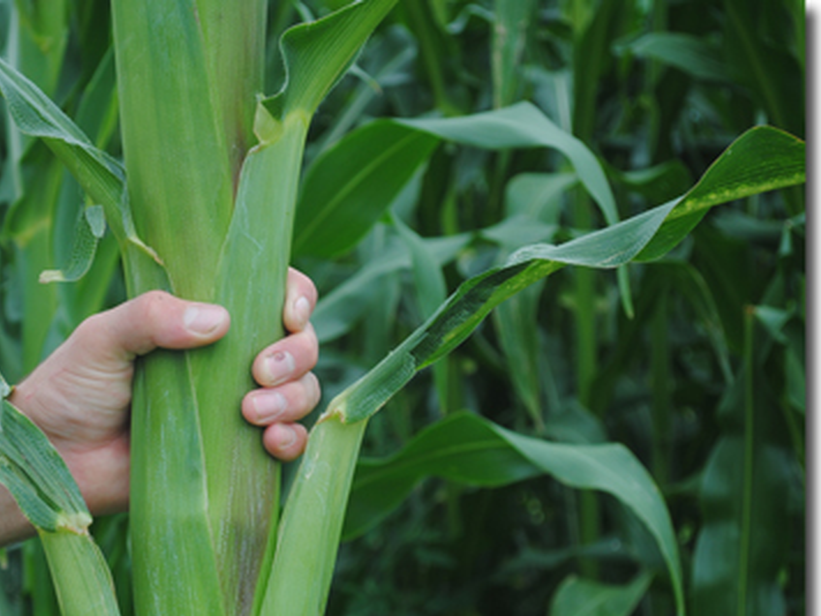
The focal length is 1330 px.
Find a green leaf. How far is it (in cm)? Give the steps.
Location: (586, 252)
Edge pixels: (328, 409), (799, 141)
Span in pixels = sqrt((799 - 328)**2 + (409 - 141)**2) = 542 px
Real span ~ 22.6 cm
Distance from the camera = focal length * real span / span in pixels = 1330 * 22.6 / 542 = 55.5 cm
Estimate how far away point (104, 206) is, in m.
0.594
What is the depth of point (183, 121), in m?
0.565
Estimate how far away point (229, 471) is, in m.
0.570
